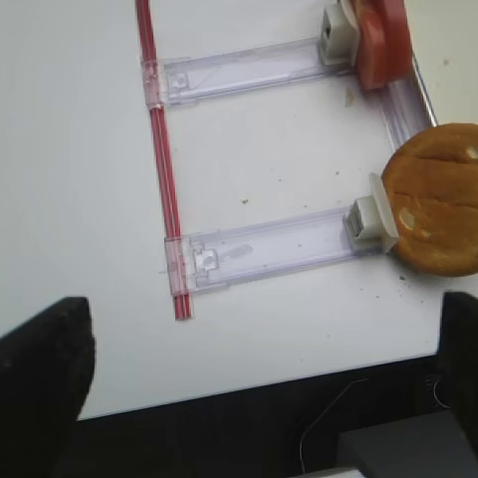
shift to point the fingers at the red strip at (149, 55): 8.4 centimetres left, then 4.8 centimetres up
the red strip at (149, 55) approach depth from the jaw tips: 29.0 centimetres
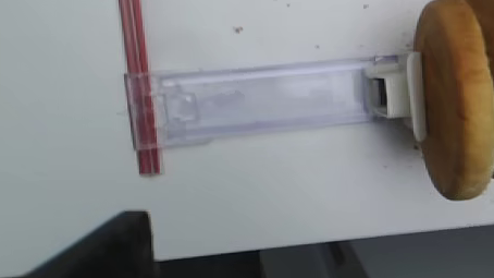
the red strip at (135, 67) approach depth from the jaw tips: 15.9 centimetres
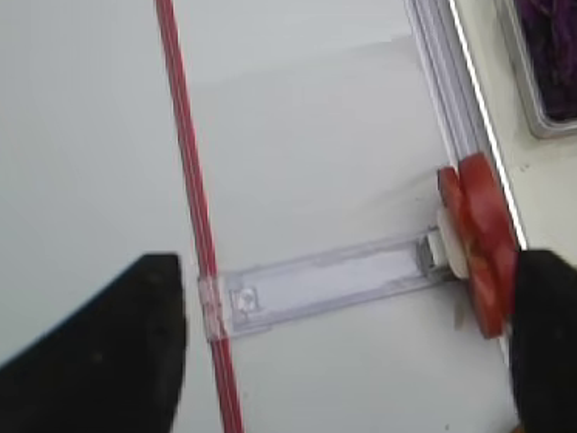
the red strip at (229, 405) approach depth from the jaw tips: 24.6 centimetres
